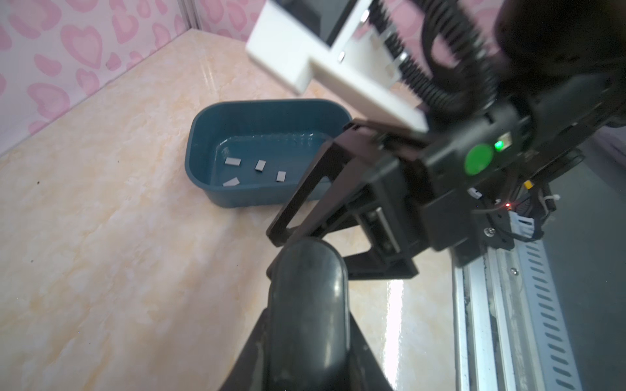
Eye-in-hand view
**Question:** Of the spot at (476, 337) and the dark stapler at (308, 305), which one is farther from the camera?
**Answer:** spot at (476, 337)

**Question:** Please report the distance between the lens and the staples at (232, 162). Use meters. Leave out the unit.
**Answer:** 0.362

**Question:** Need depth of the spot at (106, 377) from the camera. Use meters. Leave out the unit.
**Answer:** 0.219

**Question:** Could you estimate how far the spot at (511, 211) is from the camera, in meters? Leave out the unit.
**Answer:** 0.349

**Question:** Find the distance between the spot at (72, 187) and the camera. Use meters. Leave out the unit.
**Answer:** 0.330

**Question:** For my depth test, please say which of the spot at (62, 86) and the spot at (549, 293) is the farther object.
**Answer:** spot at (62, 86)

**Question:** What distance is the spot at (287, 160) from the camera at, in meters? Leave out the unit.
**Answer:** 0.378

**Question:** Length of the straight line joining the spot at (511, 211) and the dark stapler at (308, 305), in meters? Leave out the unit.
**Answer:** 0.433

